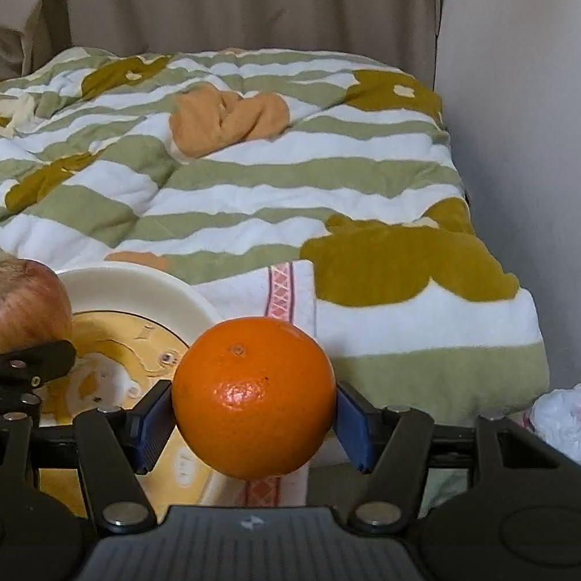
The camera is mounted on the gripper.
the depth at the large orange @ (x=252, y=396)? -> Somewhere near 11.3 centimetres.
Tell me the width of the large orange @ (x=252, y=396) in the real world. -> Looks like 4.8 centimetres.
